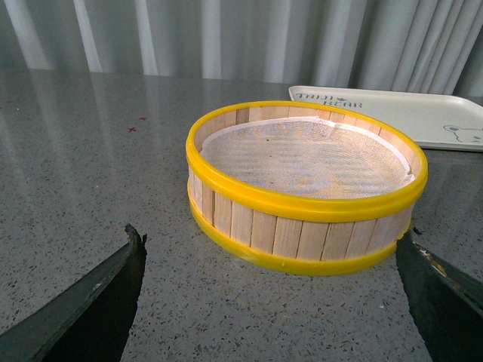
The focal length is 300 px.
Distance from the jaw tips to the yellow-rimmed wooden steamer basket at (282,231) along the approach axis (centimetres)? Just the number.
Answer: 8.9
The yellow-rimmed wooden steamer basket - right of the hand or not?
Answer: yes
